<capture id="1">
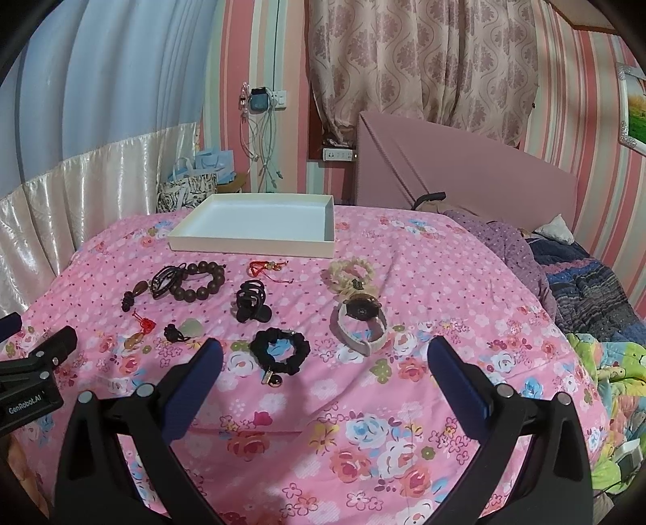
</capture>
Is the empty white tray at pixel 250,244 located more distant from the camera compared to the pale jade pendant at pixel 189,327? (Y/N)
Y
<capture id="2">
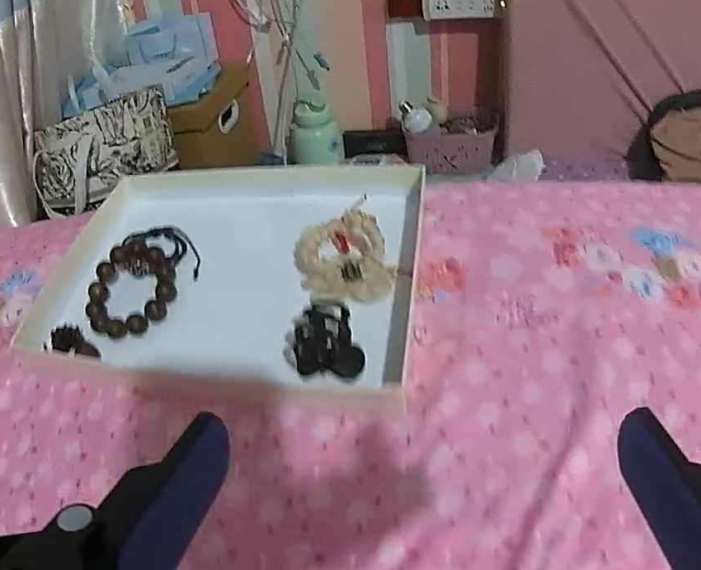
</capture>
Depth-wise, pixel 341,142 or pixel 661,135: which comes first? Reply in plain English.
From the camera's viewpoint, the closer of pixel 341,142 and pixel 661,135 is pixel 661,135.
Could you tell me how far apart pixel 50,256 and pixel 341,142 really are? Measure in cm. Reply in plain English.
Pixel 50,256 and pixel 341,142 sit about 73.4 cm from each other.
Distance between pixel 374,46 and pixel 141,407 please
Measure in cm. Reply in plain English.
The vector from pixel 374,46 to pixel 141,407 has a length of 89.7 cm.
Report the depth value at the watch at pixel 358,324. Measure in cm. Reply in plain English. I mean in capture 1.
The watch at pixel 358,324 appears at a camera distance of 31.3 cm.
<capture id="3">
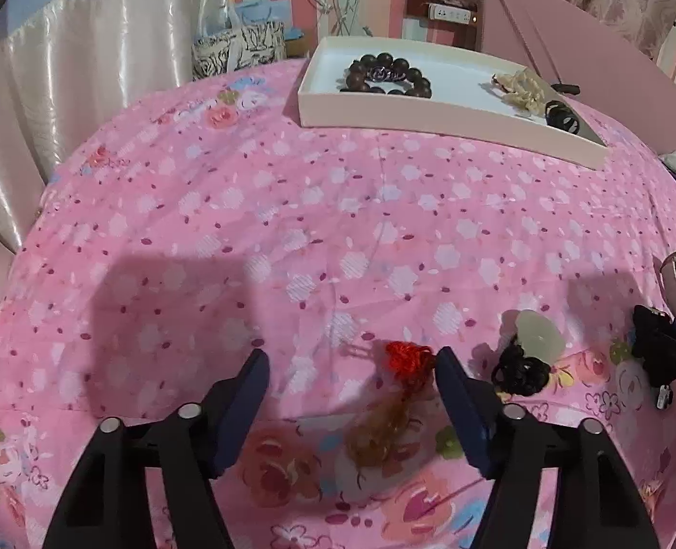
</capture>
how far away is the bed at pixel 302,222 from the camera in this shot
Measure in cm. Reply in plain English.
The camera is separated from the bed at pixel 302,222 by 17.2 cm.
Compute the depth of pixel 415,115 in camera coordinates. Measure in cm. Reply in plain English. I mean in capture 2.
The camera depth at pixel 415,115 is 99.9 cm.
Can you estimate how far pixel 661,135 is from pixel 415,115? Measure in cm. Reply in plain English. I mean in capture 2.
distance from pixel 415,115 to pixel 661,135 is roughly 50.4 cm
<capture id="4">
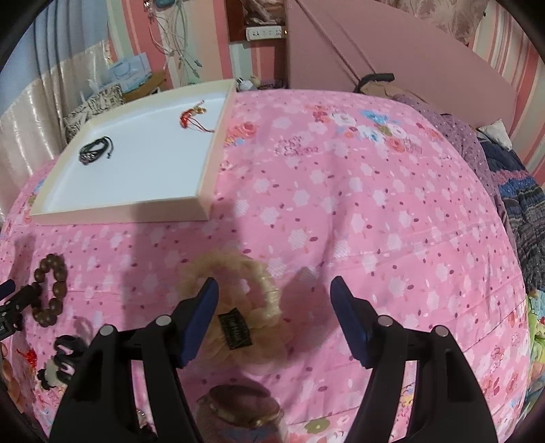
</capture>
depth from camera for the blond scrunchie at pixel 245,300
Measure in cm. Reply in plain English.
In camera coordinates, the blond scrunchie at pixel 245,300 has a depth of 12.9 cm.
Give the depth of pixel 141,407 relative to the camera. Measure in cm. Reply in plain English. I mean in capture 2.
Pixel 141,407 sits 34.4 cm from the camera.
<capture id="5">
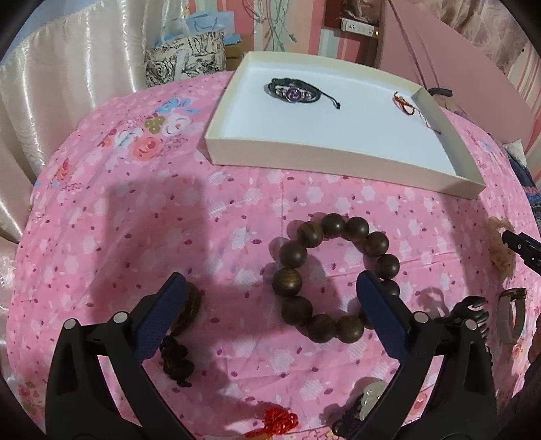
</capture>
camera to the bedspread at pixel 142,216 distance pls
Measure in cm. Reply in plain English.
Measured from the camera, the bedspread at pixel 142,216 is 14.9 cm away.
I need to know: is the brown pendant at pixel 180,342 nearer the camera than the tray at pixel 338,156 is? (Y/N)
Y
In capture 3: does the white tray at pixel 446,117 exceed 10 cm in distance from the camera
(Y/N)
Y
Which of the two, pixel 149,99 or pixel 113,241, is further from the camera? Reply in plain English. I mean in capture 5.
When pixel 149,99 and pixel 113,241 are compared by camera distance, the farther is pixel 149,99.
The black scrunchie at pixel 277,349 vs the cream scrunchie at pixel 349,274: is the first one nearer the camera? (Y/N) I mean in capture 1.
Y
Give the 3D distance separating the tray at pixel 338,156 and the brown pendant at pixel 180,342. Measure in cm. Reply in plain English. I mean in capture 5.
The 3D distance between the tray at pixel 338,156 and the brown pendant at pixel 180,342 comes to 18.5 cm.
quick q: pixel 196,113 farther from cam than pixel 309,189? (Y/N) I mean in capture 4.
Y
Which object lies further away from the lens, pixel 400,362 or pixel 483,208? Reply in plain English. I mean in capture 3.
Of the pair pixel 400,362 and pixel 483,208, the one farther out is pixel 483,208.
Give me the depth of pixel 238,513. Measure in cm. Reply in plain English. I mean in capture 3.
The distance from the camera to pixel 238,513 is 8.8 cm.
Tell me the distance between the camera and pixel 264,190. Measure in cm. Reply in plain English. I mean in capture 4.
Pixel 264,190 appears at a camera distance of 18.7 cm.
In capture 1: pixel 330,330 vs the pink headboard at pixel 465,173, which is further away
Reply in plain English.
Of pixel 330,330 and the pink headboard at pixel 465,173, the one farther from the camera is the pink headboard at pixel 465,173.
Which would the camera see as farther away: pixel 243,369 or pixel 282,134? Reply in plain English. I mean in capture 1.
Of the pair pixel 243,369 and pixel 282,134, the one farther out is pixel 282,134.
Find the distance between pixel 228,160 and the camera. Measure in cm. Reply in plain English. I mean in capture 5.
The photo places pixel 228,160 at a depth of 17.9 cm.
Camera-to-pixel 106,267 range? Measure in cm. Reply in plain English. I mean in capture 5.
The distance from the camera to pixel 106,267 is 12.4 cm.
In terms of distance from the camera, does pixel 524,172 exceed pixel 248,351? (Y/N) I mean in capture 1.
Y
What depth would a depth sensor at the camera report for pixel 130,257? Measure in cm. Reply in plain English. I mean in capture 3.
The range from the camera to pixel 130,257 is 15.4 cm.
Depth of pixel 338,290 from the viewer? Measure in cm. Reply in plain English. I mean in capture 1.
In camera coordinates, pixel 338,290 has a depth of 36.3 cm.
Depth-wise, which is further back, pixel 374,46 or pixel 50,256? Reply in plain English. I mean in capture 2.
Of pixel 374,46 and pixel 50,256, the one with the larger depth is pixel 374,46.
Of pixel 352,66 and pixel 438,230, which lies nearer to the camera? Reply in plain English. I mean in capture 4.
In the depth comparison of pixel 352,66 and pixel 438,230, the closer one is pixel 438,230.
